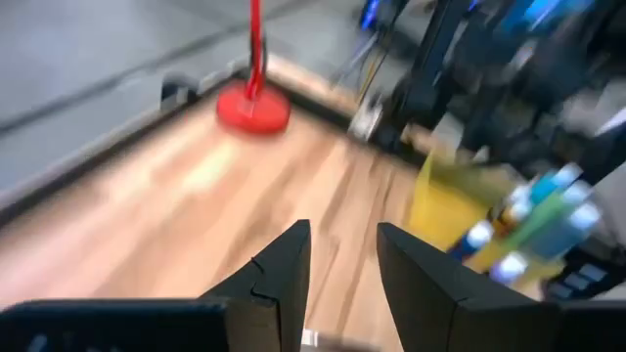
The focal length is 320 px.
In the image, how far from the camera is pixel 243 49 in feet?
8.74

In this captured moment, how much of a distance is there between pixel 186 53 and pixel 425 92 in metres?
2.25

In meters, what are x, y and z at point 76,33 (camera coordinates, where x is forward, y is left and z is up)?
(2.102, 1.604, 0.975)

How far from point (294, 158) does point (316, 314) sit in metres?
0.29

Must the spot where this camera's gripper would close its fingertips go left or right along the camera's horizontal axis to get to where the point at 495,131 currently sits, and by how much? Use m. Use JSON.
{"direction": "right", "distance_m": 0.207}

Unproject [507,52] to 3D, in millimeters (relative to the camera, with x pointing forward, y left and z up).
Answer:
(968, -590, 391)

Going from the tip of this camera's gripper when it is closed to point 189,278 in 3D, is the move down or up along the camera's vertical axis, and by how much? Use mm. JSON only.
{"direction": "down", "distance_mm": 102}

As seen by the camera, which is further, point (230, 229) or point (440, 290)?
point (230, 229)

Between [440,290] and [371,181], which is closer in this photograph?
[440,290]

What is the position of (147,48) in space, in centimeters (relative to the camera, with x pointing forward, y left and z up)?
(223.4, 119.9, 92.9)

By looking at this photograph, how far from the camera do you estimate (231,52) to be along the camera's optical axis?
2.56 metres

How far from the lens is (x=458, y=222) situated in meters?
0.62

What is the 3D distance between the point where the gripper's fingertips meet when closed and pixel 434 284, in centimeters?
4.6

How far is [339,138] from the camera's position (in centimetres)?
69.6

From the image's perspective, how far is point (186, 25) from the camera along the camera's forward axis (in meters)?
2.64

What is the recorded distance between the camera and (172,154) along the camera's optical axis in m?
0.51

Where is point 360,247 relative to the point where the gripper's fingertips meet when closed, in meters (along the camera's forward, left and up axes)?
(0.392, -0.061, -0.090)

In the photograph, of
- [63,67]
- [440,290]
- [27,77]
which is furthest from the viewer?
[63,67]

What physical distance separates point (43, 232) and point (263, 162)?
1.036 feet

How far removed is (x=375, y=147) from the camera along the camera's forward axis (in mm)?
702

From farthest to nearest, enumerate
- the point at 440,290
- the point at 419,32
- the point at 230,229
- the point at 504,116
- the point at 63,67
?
the point at 63,67 → the point at 419,32 → the point at 230,229 → the point at 504,116 → the point at 440,290

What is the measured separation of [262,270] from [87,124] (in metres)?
1.93

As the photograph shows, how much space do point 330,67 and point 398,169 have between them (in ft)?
8.07

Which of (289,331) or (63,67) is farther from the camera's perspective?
(63,67)

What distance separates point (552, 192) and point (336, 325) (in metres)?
0.45

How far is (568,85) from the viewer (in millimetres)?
323

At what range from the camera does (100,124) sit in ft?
5.31
